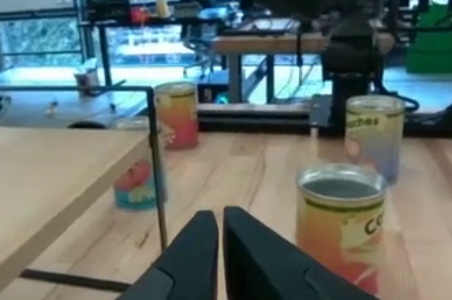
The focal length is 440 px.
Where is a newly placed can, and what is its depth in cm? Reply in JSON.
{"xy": [343, 188], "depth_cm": 33.3}
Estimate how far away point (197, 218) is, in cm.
10.0
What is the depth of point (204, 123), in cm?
79.6
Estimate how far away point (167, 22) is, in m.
3.954
